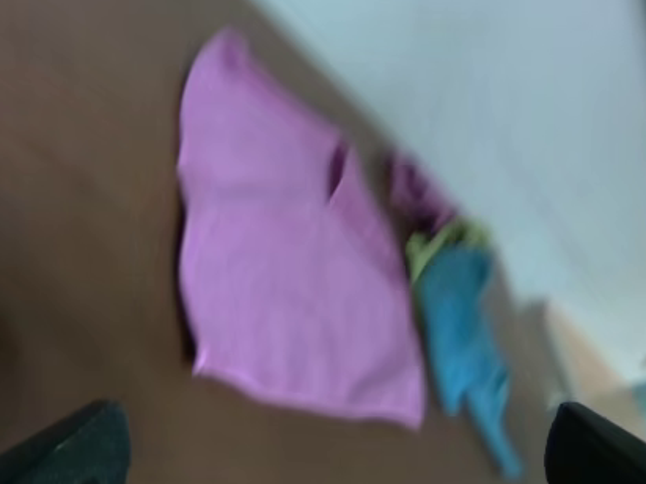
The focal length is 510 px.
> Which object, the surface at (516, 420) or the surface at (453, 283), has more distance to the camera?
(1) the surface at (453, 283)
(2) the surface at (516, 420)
2
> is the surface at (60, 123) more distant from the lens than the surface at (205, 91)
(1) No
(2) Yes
1
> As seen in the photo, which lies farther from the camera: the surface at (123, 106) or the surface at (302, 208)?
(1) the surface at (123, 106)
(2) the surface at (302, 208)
2
